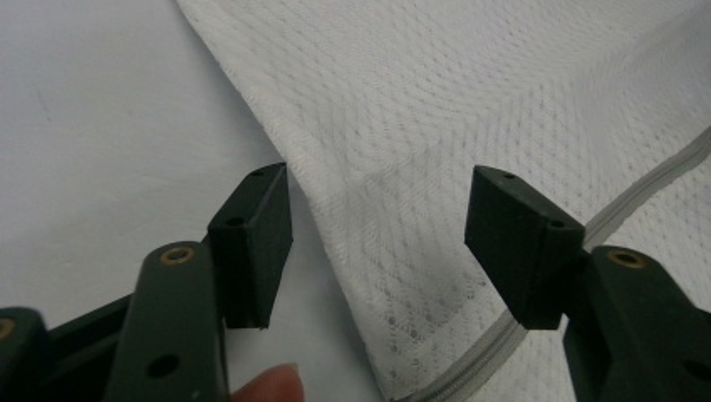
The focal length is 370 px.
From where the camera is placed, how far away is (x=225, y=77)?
0.119 meters

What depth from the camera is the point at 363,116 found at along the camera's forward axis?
131 mm

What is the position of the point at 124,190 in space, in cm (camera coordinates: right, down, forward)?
(-6.4, -0.3, 10.0)

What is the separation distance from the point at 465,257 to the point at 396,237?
2.7cm

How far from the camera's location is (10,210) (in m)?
0.090

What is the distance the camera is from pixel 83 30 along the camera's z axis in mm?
108

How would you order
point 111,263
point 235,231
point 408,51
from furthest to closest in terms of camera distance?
point 408,51 → point 111,263 → point 235,231

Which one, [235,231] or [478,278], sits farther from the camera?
[478,278]

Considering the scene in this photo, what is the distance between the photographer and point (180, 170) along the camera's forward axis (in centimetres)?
10.6

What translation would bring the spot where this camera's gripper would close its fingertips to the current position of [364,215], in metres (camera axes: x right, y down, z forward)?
(-0.007, 0.003, 0.009)

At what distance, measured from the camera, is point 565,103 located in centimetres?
17.2

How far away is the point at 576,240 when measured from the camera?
0.239 ft

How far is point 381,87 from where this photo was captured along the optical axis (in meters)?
0.139

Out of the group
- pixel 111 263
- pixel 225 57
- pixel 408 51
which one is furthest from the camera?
pixel 408 51

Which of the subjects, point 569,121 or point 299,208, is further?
point 569,121

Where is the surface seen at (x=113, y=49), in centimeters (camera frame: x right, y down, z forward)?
(-7.4, -4.6, 11.0)

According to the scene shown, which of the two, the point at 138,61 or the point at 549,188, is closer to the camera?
the point at 138,61

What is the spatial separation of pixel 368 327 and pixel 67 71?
0.376ft

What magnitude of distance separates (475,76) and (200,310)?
14.5 cm

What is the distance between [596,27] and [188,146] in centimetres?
22.5

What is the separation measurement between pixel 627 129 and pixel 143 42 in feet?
0.731

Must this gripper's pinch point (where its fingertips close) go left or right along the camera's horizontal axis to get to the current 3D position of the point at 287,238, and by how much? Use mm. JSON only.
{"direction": "left", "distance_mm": 28}

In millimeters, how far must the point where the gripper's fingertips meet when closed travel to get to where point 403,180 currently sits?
21

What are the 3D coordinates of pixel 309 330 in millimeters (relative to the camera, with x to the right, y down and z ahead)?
(-13, 38, 105)

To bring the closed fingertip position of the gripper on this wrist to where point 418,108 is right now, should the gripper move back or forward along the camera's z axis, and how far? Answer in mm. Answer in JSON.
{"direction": "forward", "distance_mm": 30}

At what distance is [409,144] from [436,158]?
12 millimetres

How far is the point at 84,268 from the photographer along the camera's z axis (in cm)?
9.2
